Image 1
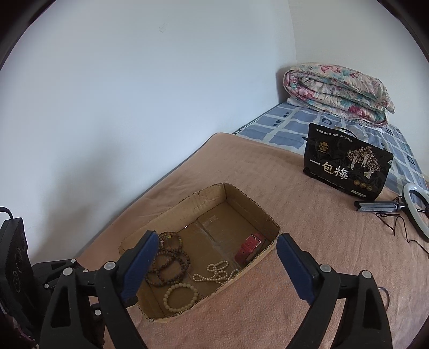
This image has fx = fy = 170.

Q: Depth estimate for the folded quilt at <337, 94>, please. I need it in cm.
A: Roughly 65.6 cm from the viewpoint.
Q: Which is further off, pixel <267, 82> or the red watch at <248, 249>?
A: That would be pixel <267, 82>.
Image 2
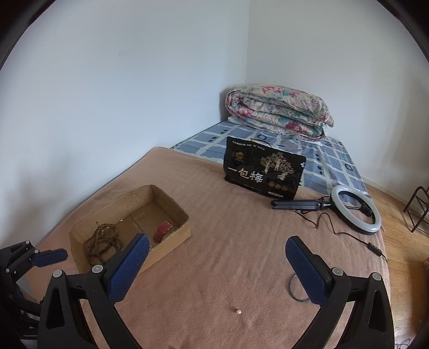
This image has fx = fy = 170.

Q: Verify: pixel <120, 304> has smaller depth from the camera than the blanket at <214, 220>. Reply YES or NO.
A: YES
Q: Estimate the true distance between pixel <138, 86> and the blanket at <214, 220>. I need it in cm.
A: Somewhere around 53.8 cm.
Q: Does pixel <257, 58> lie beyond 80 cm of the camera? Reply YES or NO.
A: YES
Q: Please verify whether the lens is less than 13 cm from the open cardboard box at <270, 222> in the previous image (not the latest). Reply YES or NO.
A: NO
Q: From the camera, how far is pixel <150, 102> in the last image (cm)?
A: 56.1 cm.
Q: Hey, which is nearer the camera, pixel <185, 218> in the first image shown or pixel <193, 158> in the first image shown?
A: Pixel <185, 218> in the first image shown, by the look of it.
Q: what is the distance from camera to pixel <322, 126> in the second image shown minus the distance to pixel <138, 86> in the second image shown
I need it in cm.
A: The gap is 37.6 cm.
